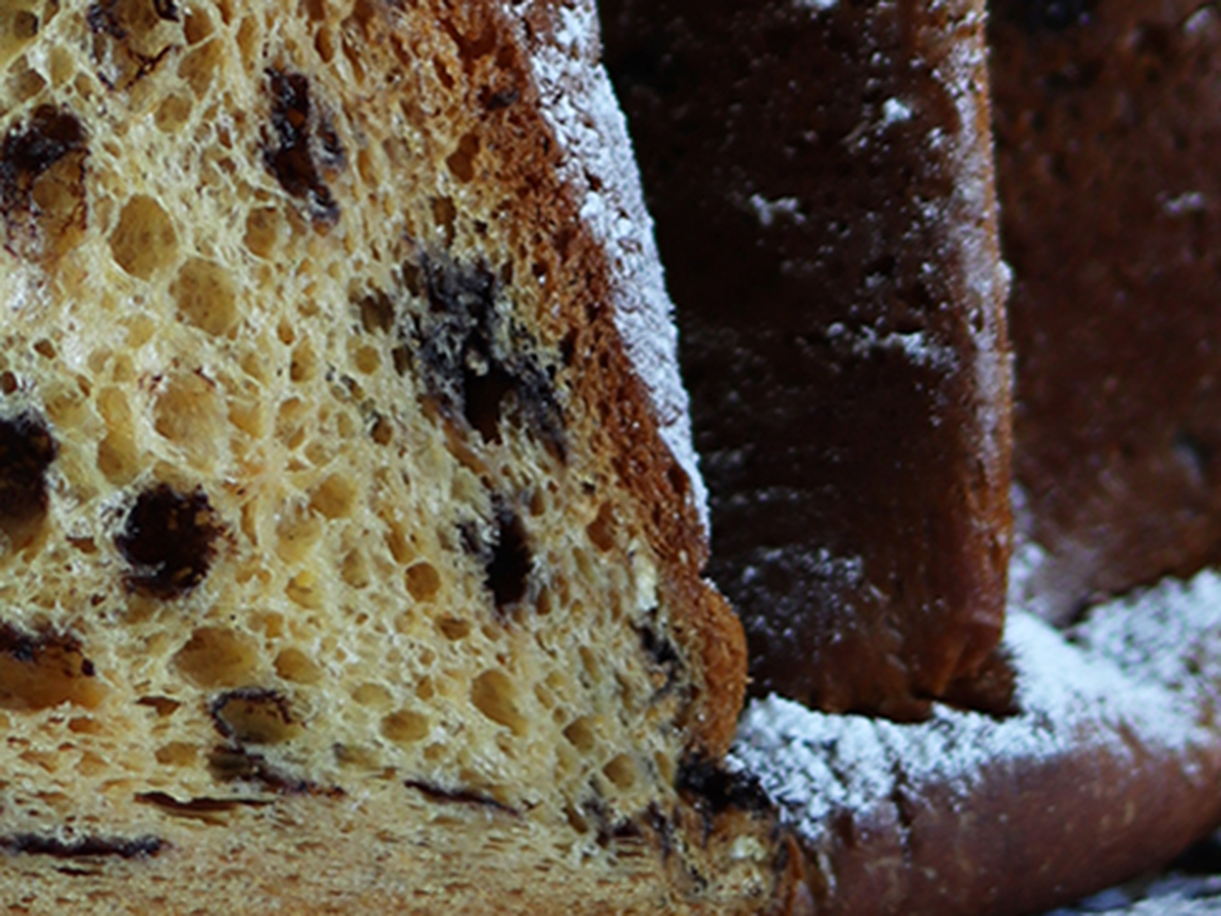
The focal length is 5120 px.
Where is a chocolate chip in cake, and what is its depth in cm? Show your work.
Location: (480, 354)
Edge pixels: (414, 256), (551, 452)
Size in pixels = √((551 − 414)² + (452 − 256)²) = 239 px
Physical size ≈ 2.2 cm
Distance = focal length × physical size / size in pixels = 5120 × 2.2 / 239 = 47.1 cm
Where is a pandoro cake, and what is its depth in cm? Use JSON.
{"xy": [392, 223], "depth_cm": 46.1}
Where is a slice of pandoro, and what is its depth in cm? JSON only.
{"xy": [261, 316], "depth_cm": 45.8}
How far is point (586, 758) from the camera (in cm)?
46.0
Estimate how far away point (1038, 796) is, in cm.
48.9
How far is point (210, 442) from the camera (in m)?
0.46
